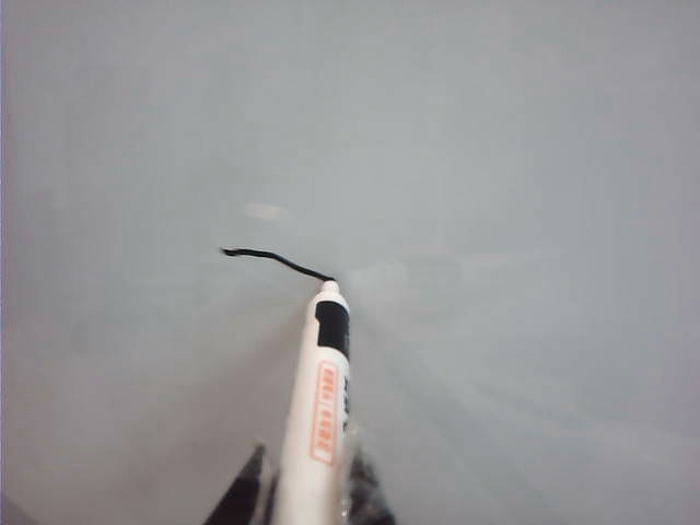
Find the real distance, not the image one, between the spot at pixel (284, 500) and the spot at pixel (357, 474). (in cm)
1.4

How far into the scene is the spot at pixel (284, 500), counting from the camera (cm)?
9.0

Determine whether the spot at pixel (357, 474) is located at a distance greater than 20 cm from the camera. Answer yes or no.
no

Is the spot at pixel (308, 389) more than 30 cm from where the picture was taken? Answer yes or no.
no

